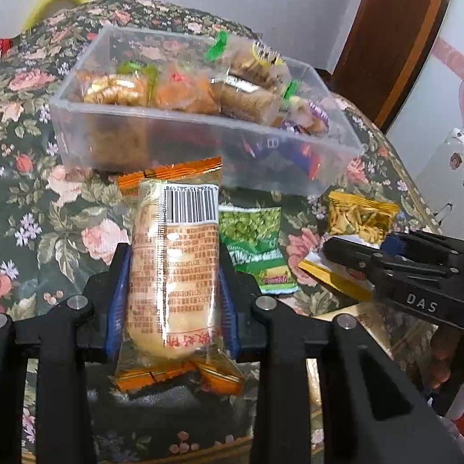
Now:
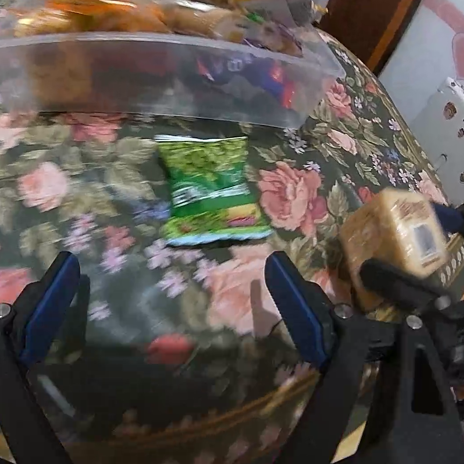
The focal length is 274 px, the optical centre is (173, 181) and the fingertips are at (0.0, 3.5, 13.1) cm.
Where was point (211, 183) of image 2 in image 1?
[253, 248]
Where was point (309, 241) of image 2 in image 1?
[326, 295]
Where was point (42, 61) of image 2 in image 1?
[107, 128]
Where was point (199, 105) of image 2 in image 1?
[239, 175]
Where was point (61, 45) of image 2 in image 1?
[130, 118]
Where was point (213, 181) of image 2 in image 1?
[254, 247]
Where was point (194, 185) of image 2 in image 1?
[239, 249]
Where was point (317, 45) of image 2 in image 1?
[336, 112]
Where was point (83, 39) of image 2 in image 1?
[150, 117]
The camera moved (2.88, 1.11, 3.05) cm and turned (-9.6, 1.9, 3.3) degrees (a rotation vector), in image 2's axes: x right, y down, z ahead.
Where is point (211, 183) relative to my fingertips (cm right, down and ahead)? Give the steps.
In image 1: (253, 248)
Lens distortion: too large to triangulate
Depth: about 15.5 cm
Right of the camera = (x - centre x) * depth / focal length = (211 - 173) * 15.5 / 274 = 2.1 cm
Down from the camera = (y - centre y) * depth / focal length = (183 - 181) * 15.5 / 274 = 0.1 cm
From the fingertips = (right, down, depth) - fingertips = (2.1, 0.1, 15.5) - (0.0, 3.5, 13.1) = (2.1, -3.4, 2.4) cm
Is that point where the fingertips would close? no
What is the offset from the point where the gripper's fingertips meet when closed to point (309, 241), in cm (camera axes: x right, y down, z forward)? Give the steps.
In image 1: (326, 295)
Lens distortion: too large to triangulate
Depth: about 15.9 cm
Right of the camera: about 8.8 cm
Down from the camera: about 3.9 cm
From the fingertips = (right, down, depth) - fingertips = (8.8, 3.9, 15.9) - (0.0, 3.5, 13.1) = (8.8, 0.4, 2.8) cm
Is that point where the fingertips would close? no
